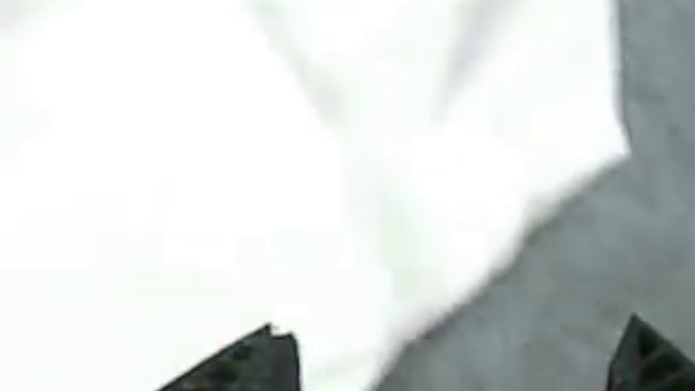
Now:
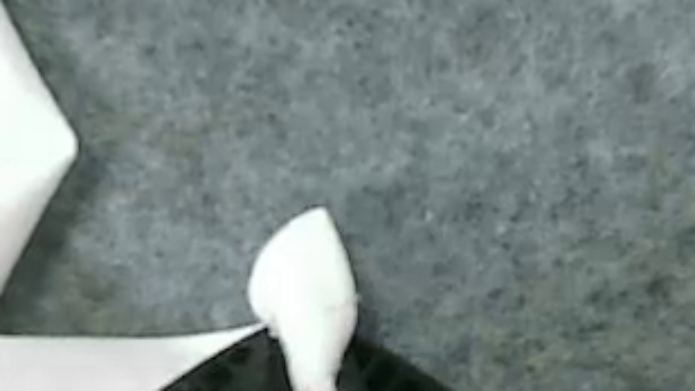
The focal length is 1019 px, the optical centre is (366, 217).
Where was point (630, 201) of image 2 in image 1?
out of view
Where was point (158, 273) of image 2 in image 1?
[622, 180]
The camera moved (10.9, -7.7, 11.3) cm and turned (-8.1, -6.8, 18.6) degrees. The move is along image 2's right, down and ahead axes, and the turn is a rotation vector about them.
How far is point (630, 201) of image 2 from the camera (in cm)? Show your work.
Match in image 1: out of view, so can't triangulate
Depth ≈ 13.0 cm
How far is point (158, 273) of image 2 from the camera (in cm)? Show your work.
Match in image 1: (622, 180)
Lens distortion: small
Corrected for the turn = (622, 180) rotated by (8.1, 6.8, -18.6) degrees = (709, -73)
Disparity in x = 709 - 158 = 551 px
Pixels from centre = 709 - 366 = 343 px
Depth = (focal length · move right - pixels from centre · move ahead) / disparity = (1019 · 10.9 - 343 · 11.3) / 551 = (11107.1 - 3875.9) / 551 = 7231.2 / 551 = 13.1 cm
